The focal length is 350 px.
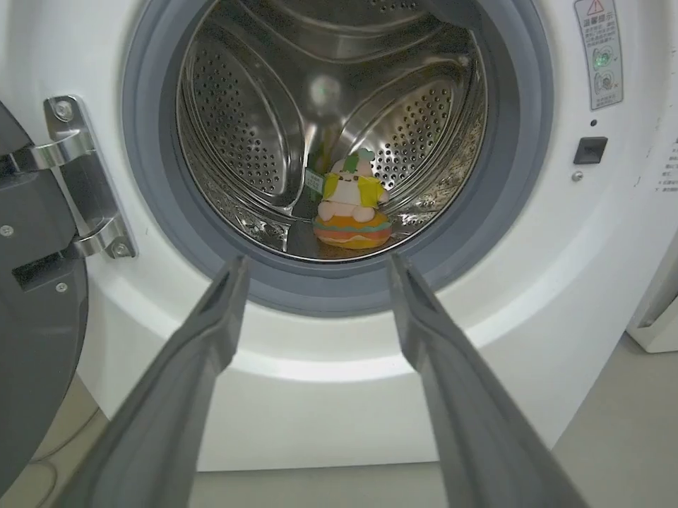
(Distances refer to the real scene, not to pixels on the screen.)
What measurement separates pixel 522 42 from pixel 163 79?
256 mm

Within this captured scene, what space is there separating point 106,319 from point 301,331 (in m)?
0.198

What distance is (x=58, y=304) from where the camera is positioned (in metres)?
0.257

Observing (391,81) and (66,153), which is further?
(391,81)

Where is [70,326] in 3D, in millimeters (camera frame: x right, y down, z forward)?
(-219, 59, 269)

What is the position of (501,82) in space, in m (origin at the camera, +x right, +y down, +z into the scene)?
(0.127, -0.135, 0.270)

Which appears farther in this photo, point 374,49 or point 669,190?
point 374,49

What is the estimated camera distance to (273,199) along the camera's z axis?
0.626 meters

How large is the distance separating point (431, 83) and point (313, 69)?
0.658 feet

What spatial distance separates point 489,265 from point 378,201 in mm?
286

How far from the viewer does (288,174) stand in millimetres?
626

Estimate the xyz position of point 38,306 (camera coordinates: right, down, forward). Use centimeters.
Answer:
(-22.7, 4.0, 24.7)

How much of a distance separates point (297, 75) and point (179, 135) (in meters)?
0.325

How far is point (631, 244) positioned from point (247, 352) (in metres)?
0.395

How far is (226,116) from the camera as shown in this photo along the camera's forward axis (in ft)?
1.754

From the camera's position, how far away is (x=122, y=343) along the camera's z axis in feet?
1.161

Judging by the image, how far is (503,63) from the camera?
10.07 inches

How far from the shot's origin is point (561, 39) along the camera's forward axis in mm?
241

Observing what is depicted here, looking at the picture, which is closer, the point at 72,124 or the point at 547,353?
the point at 72,124

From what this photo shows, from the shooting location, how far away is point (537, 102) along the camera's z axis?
0.851 feet

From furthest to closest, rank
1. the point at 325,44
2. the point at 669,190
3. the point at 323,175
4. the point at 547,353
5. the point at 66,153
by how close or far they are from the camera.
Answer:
1. the point at 323,175
2. the point at 325,44
3. the point at 547,353
4. the point at 669,190
5. the point at 66,153

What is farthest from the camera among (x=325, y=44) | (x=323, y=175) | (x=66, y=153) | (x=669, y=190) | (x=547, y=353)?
(x=323, y=175)

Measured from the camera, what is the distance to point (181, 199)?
0.310 metres
